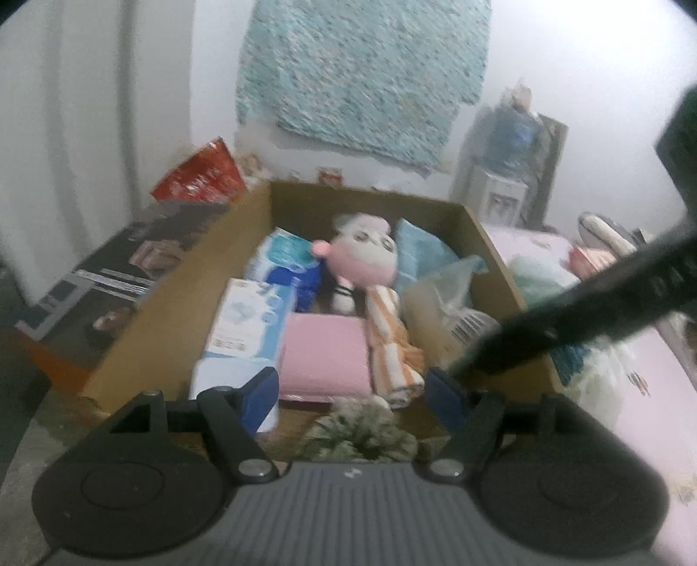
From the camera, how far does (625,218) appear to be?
69.18 inches

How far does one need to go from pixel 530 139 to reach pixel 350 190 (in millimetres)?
1573

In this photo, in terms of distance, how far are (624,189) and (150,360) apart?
8.683 feet

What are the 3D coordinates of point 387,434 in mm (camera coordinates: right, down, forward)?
(26, 102, 225)

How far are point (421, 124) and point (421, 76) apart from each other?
28.3 centimetres

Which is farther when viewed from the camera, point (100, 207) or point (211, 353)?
point (100, 207)

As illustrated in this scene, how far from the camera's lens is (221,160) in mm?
1289

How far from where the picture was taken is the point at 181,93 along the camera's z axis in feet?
3.338

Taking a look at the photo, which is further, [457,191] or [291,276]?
[457,191]

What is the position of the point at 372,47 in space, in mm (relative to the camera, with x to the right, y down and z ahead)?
(106, -1318, 1369)

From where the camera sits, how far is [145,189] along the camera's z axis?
1226mm

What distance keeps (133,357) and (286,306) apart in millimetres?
165

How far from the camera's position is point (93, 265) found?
1.600 feet

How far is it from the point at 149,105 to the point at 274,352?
4.501 feet

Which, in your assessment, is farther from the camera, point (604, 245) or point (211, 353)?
point (604, 245)

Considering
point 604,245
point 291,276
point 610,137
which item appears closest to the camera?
point 291,276

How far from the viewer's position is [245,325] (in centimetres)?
30.0

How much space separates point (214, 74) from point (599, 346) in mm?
1672

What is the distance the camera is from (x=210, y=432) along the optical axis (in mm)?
72

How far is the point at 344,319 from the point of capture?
0.333 m

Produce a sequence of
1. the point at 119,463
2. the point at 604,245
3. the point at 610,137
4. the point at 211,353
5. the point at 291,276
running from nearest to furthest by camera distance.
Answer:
the point at 119,463
the point at 211,353
the point at 291,276
the point at 604,245
the point at 610,137

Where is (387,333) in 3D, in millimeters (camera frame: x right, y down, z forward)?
(33, 35, 306)

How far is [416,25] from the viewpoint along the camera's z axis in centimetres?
128.2
